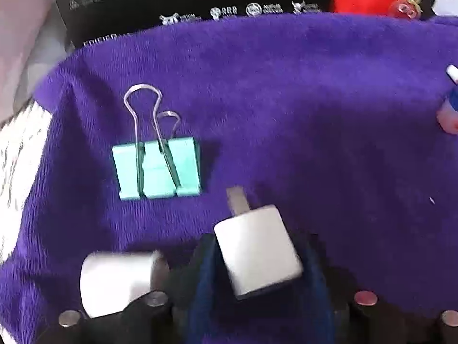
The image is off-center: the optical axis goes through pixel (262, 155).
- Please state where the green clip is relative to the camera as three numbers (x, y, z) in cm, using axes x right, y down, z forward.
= [-4.8, 0.0, 13.2]
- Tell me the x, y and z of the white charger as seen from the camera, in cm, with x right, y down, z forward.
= [-0.1, 2.9, 10.3]
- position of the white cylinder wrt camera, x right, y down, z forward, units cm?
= [-5.2, 4.1, 9.4]
